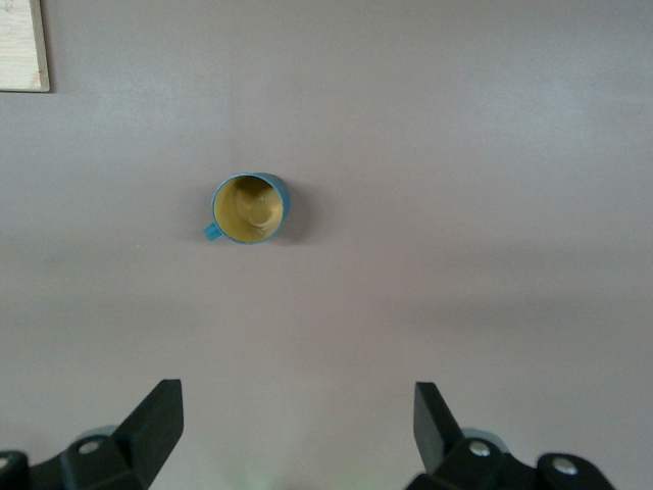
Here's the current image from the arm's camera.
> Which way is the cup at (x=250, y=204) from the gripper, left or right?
To line up with the cup at (x=250, y=204), the gripper must shift left.
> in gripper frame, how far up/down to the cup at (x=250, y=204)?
The gripper's vertical error to the cup at (x=250, y=204), expressed in its own frame, is 2.9 inches up.
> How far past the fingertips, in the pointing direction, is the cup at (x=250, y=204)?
Along the gripper's pointing direction, the cup at (x=250, y=204) lies ahead of the fingertips by 15.1 inches.
